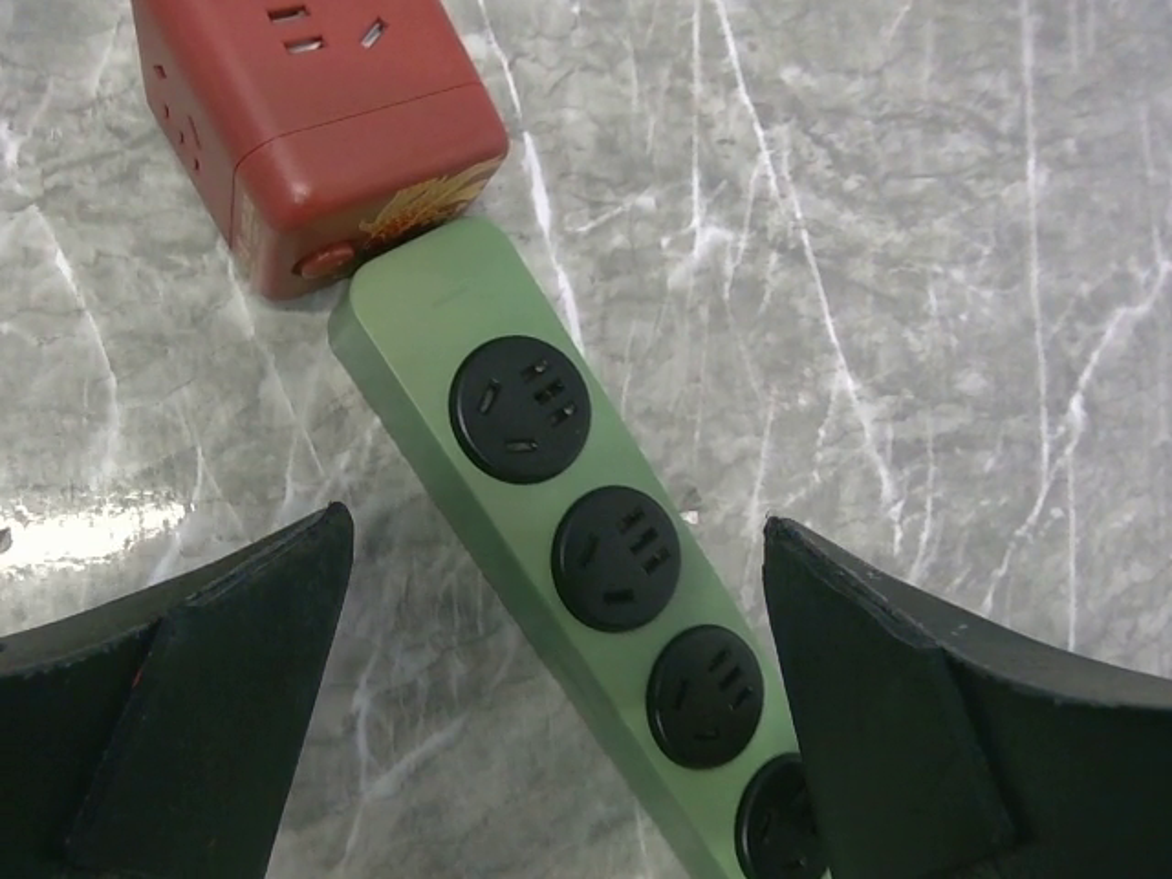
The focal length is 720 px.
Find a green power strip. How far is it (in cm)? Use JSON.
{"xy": [449, 337], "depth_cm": 17.0}
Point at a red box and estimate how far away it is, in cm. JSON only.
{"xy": [332, 127], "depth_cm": 13.6}
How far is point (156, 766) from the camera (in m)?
0.08
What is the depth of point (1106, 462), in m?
0.35
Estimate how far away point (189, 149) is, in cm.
15.5
